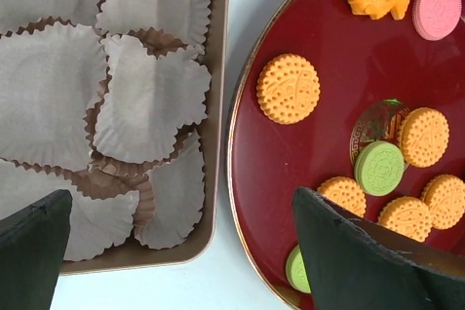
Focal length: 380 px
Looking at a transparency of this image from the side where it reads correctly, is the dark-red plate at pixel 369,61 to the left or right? right
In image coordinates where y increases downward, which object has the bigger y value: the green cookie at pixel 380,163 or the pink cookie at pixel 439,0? the green cookie
